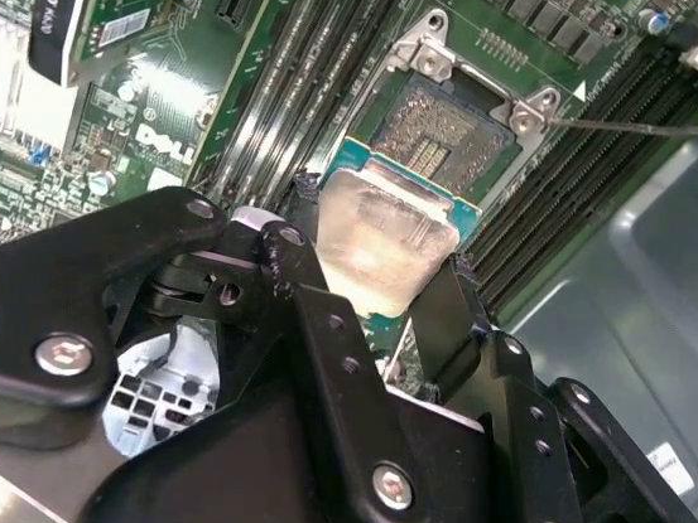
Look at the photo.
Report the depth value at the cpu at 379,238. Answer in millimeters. The cpu at 379,238 sits about 144 millimeters away.
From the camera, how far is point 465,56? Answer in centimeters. Roughly 19.4 centimeters.
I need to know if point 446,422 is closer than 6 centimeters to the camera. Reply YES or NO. NO
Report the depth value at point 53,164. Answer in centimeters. About 22.0 centimeters.
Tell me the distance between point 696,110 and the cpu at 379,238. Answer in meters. Just about 0.154 meters.
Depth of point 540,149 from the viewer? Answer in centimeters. Point 540,149 sits about 21.5 centimeters away.
